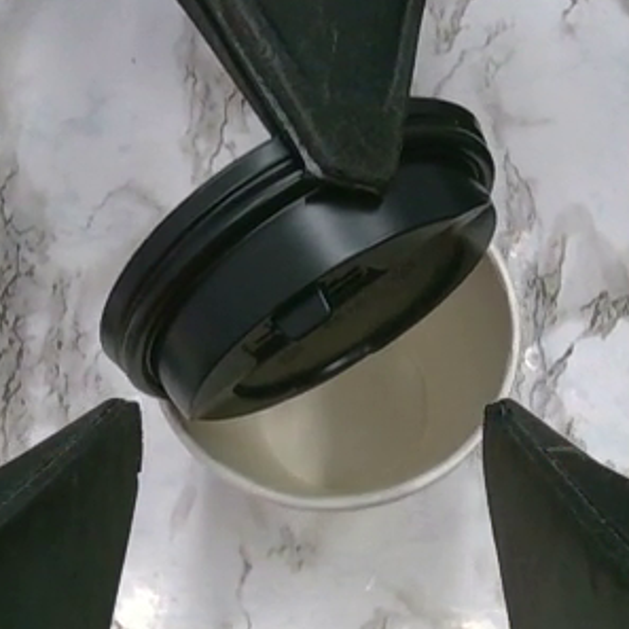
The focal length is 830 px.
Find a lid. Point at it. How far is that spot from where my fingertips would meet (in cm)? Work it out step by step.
Where the fingertips would meet: at (308, 422), depth ≈ 14.9 cm
Lid: at (280, 276), depth ≈ 14.1 cm
Forward = object depth − fingertip depth = 14.1 − 14.9 = -0.8 cm
Right of the fingertips ≈ -0.4 cm
Down from the fingertips ≈ -2.6 cm
Total distance = √(forward² + right² + down²) = √((-0.8)² + (-0.4)² + (-2.6)²) = 2.7 cm
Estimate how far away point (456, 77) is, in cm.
34.6
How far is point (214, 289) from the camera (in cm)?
14.6
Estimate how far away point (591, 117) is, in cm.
34.8
